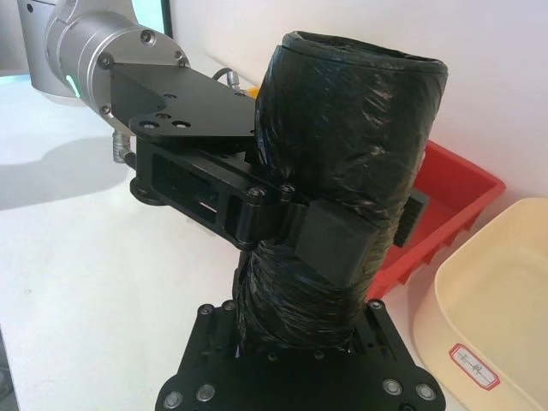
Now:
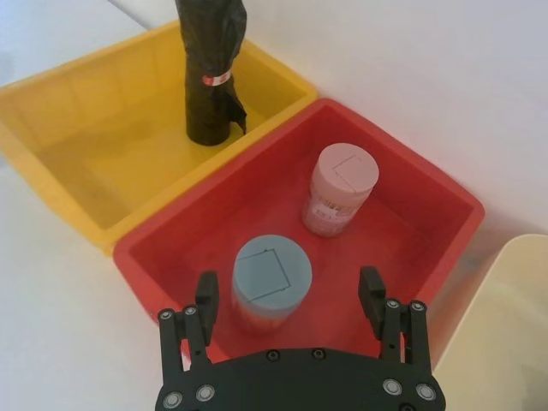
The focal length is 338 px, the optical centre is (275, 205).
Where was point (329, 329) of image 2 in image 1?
[391, 260]
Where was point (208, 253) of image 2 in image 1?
hidden
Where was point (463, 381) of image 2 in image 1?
[498, 307]
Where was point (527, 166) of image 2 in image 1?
[532, 150]
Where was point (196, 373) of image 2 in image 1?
on the gripper
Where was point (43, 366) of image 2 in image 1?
[204, 247]
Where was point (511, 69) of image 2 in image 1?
[510, 86]
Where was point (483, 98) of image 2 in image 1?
[496, 107]
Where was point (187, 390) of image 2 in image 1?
on the gripper
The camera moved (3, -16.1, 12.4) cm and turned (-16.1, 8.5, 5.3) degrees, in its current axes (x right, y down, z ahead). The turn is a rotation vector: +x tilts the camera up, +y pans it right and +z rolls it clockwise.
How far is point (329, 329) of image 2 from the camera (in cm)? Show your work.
Same point in image 1: (391, 260)
Lens distortion: small
Without the rotation = (391, 260) rotated by (16.1, -8.5, -5.3) degrees = (337, 156)
Shift in y = 156 - 329 = -173 px
Pixels from centre = 156 - 205 = -49 px
Depth = (focal length * move down - pixels from centre * move ahead) / shift = (338 * (-16.1) - (-49) * 12.4) / (-173) = (-5441.8 - (-607.6)) / (-173) = -4834.2 / (-173) = 27.9 cm
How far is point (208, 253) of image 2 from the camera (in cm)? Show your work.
Same point in image 1: hidden, so can't triangulate
Depth ≈ 29.4 cm
